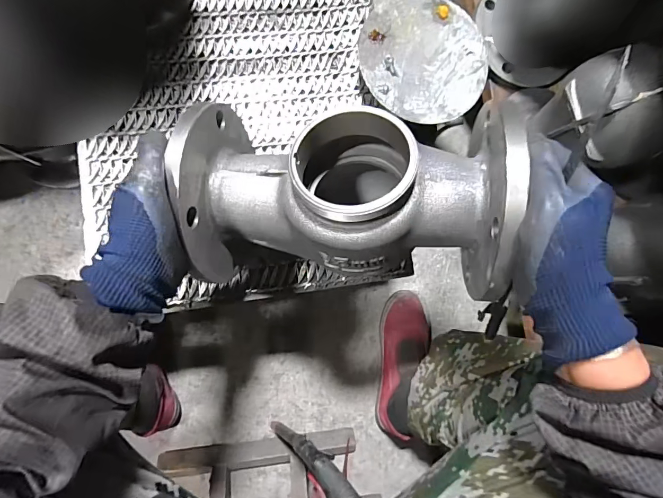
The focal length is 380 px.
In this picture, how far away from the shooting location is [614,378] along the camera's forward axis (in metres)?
0.224

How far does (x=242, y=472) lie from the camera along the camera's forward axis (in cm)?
64.9

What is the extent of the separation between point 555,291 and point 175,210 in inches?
10.77

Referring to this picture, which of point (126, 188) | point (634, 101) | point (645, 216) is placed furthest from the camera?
point (645, 216)

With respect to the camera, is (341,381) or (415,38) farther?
(341,381)

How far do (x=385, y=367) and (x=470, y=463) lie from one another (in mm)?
303

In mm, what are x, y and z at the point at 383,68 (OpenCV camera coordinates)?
(63, -219, 455)

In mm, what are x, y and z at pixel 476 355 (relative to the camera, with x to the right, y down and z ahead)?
(193, 141, 499)

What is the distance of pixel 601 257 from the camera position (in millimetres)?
233

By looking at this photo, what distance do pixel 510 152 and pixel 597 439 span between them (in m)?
0.185

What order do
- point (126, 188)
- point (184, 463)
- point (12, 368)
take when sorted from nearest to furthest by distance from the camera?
point (12, 368) → point (126, 188) → point (184, 463)

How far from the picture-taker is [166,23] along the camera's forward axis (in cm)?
46.8

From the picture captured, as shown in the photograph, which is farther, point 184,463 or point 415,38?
point 184,463

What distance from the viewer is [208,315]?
0.656 metres

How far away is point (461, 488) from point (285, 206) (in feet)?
0.948

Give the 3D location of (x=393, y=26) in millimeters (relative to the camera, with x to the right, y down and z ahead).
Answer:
(77, -274, 462)

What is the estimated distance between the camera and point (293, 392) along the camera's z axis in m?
0.664

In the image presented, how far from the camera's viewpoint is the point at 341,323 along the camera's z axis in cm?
67.7

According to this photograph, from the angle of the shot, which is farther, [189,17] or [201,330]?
[201,330]

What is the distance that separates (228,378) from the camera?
65.1 centimetres

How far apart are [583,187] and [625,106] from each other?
222mm

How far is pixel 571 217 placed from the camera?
228 millimetres

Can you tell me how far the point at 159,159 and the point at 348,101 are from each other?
0.288m
